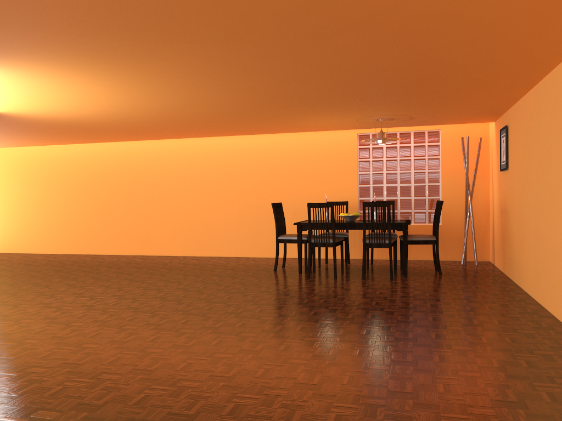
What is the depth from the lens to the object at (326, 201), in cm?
558.3
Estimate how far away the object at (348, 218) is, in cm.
559.7
